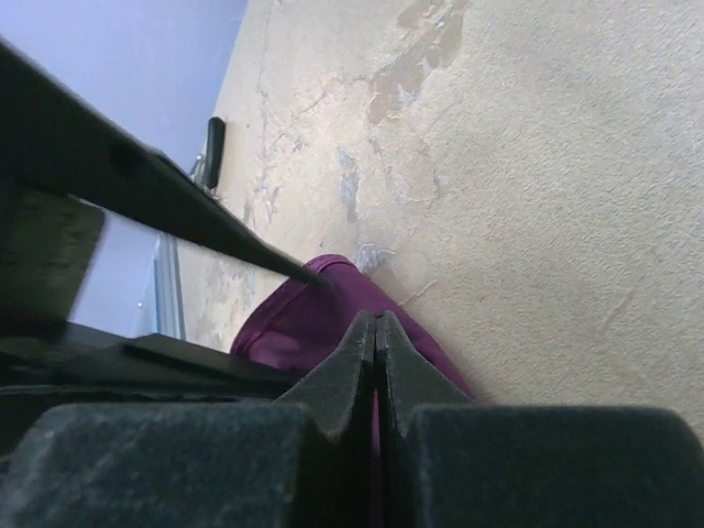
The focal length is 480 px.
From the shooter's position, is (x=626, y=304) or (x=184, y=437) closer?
(x=184, y=437)

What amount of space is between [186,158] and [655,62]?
20.00 inches

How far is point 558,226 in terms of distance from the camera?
115 millimetres

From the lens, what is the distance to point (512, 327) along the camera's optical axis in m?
0.123

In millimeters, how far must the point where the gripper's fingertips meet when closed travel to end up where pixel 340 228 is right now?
73

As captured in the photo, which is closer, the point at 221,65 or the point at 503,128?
the point at 503,128

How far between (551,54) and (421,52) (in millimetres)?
64

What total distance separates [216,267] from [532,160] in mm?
303

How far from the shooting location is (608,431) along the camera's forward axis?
0.031 meters

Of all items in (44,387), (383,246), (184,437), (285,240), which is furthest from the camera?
(285,240)

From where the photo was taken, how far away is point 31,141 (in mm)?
92

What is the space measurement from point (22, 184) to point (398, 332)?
97 mm

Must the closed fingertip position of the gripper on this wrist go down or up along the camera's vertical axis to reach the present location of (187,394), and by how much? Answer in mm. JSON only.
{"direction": "down", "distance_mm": 20}

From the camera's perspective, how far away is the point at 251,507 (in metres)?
0.030

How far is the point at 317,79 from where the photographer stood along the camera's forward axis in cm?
25.9

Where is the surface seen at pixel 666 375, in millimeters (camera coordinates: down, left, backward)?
(22, -62, -89)

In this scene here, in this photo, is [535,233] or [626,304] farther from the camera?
[535,233]

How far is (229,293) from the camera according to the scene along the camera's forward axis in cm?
34.4

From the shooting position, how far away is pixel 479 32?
0.494ft

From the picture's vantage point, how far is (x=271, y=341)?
18.4 cm

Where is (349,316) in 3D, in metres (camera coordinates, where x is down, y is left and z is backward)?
(0.019, 0.001, -0.171)

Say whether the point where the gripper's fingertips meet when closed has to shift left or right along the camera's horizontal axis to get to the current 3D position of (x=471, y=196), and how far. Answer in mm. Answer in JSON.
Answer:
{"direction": "right", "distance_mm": 29}

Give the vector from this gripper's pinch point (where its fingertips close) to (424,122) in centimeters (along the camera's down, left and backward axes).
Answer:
(-6.8, -1.8, -2.0)

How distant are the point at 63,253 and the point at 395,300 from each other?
10.4 centimetres

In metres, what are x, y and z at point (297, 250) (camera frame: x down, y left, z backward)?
(-0.007, 0.028, -0.250)

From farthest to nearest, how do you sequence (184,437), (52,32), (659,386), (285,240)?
(52,32) > (285,240) > (659,386) > (184,437)

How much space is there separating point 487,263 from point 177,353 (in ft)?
0.343
